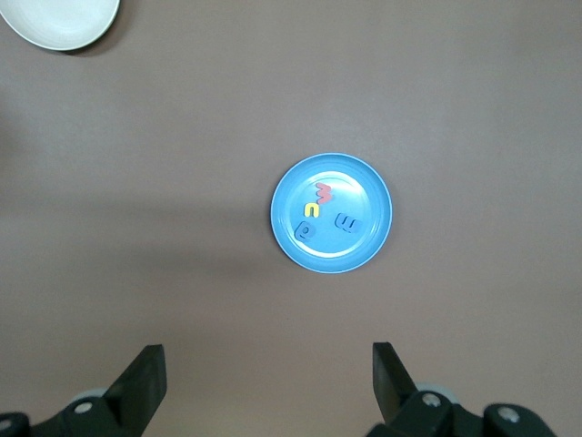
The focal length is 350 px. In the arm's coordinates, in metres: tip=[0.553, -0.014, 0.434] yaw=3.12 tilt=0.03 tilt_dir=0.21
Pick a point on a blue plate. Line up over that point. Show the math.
Blue plate: pixel (332, 204)
Spot straight below the gripper: (292, 223)
Gap right in the image ~ 0.067 m
Gap up in the image ~ 0.031 m
Image right, in the arm's axes = (cos(yaw), sin(yaw)) = (cos(3.12), sin(3.12)) = (-1.000, 0.022)
Image up, in the arm's axes = (-sin(yaw), cos(yaw)) = (-0.022, -1.000)
Move = gap right * image right + gap up * image up = 0.067 * (-1.000, 0.022) + 0.031 * (-0.022, -1.000) = (-0.068, -0.030) m
Goal = tip + move = (0.553, -0.014) + (-0.068, -0.030) = (0.485, -0.044) m
Length of the move = sqrt((-0.068)**2 + (-0.030)**2) = 0.074 m
Lined up to begin with (within 0.02 m)? 0.074 >= 0.02, so no
